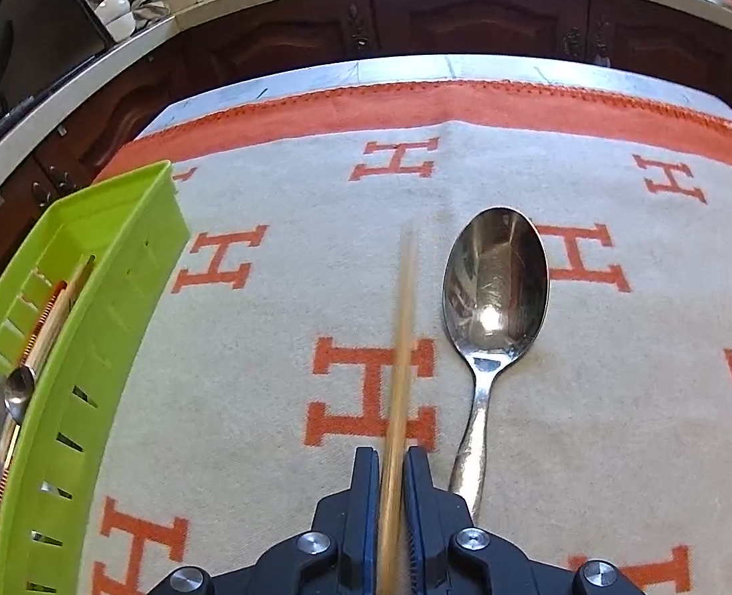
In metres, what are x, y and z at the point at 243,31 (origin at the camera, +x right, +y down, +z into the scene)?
(-0.224, -0.491, 0.610)

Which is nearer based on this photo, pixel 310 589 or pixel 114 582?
pixel 310 589

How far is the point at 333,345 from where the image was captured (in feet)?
0.519

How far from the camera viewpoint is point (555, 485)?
10.9 cm

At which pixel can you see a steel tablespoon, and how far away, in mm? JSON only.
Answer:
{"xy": [493, 298], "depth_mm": 143}

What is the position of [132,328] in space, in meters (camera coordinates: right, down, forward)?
(-0.112, 0.011, 0.173)

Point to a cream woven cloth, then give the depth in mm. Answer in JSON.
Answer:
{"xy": [623, 438], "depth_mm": 114}

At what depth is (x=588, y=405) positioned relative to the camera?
124mm

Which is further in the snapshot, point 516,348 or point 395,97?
point 395,97

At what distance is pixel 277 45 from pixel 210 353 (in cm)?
67.7

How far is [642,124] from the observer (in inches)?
9.73

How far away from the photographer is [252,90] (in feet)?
1.280

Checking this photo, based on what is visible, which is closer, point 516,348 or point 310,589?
point 310,589

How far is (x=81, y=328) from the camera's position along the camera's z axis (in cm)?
13.8

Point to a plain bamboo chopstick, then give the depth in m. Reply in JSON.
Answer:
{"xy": [403, 331], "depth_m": 0.156}

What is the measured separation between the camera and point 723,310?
0.137m

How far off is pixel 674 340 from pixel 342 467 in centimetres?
14.1

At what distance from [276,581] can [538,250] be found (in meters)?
0.137

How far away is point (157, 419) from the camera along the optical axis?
0.495 feet

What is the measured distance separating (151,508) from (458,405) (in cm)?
12.2
